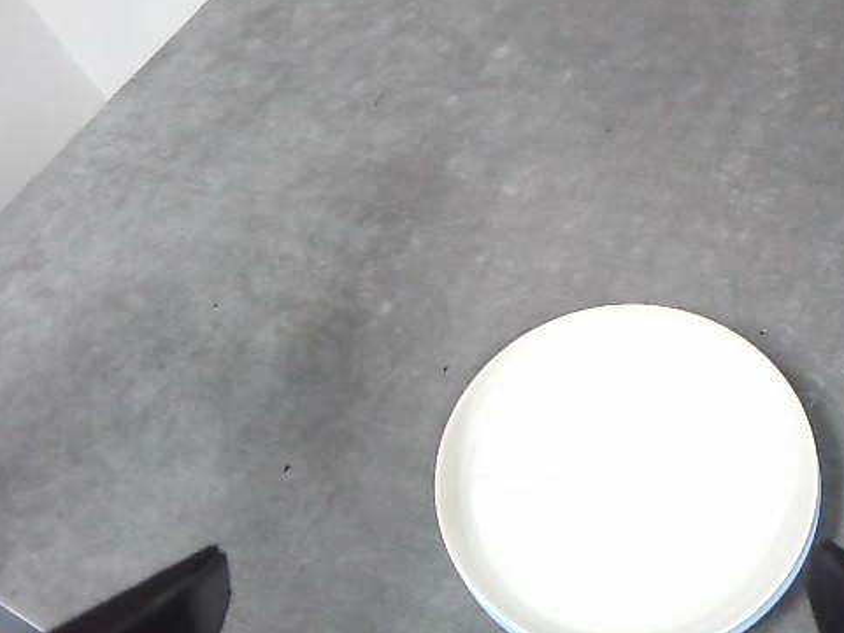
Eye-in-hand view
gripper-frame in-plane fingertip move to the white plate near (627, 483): 6.1 centimetres to the right, 14.2 centimetres down.
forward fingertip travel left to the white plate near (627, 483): 28.7 centimetres.
